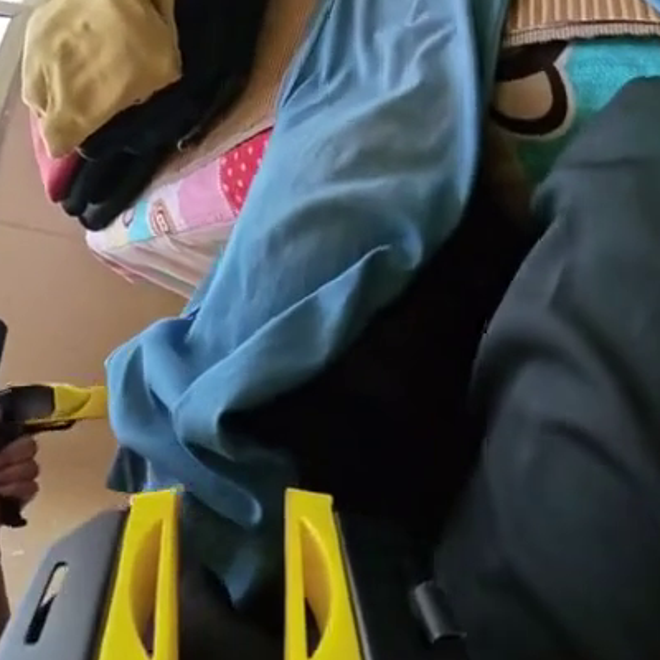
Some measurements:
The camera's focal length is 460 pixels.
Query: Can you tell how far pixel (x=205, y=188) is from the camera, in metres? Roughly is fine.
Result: around 0.55 m
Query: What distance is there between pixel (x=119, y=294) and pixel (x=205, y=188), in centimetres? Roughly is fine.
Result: around 100 cm
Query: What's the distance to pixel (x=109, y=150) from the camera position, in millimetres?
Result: around 585 mm
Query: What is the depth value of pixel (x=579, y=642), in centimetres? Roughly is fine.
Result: around 11 cm
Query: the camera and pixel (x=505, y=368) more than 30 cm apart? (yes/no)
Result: no
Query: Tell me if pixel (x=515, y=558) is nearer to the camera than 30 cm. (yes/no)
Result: yes
